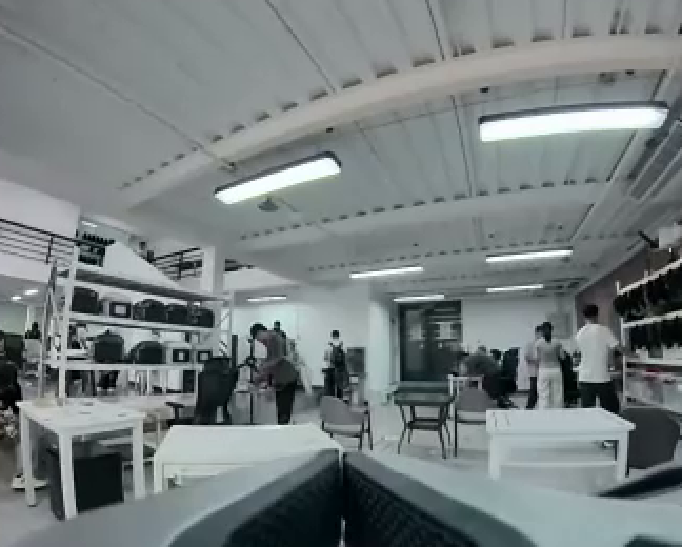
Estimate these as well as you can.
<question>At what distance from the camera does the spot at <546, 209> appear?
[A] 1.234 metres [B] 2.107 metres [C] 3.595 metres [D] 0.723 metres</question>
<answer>[C] 3.595 metres</answer>
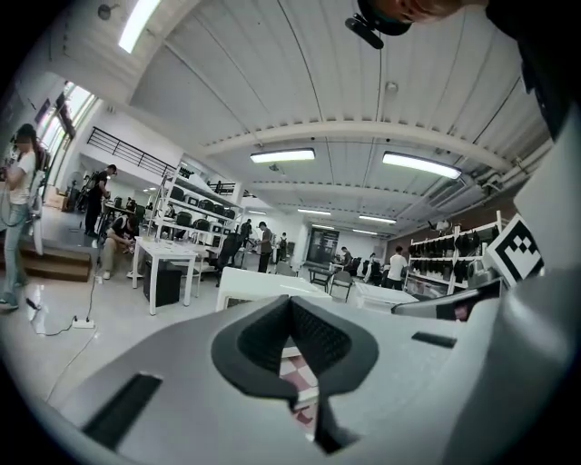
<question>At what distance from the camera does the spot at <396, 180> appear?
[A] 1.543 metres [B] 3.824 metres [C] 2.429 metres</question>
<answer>[C] 2.429 metres</answer>
